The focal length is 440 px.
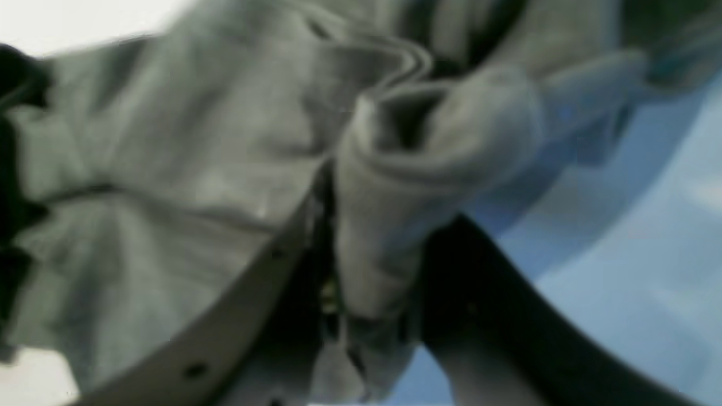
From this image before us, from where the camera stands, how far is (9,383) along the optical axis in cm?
20.4

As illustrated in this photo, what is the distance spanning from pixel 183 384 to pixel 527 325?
0.049m

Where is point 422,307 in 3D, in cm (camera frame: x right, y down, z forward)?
(1.3, 2.3, 9.3)

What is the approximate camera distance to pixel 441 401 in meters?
0.132

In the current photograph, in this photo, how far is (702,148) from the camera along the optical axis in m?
0.115

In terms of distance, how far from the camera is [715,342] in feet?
0.355

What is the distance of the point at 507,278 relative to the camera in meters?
0.077

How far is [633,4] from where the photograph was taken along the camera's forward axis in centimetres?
11.0

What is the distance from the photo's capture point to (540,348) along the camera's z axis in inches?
2.39

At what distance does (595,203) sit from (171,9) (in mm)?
206

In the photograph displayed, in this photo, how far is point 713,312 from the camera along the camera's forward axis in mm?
109

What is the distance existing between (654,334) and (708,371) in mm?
15

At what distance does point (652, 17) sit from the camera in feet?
0.357

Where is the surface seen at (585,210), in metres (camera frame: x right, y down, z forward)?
(0.063, 0.002, 0.120)

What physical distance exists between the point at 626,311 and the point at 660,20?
0.251 feet

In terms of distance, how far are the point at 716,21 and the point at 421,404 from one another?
0.430ft

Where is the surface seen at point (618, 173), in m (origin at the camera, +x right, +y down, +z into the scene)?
(0.071, -0.008, 0.118)
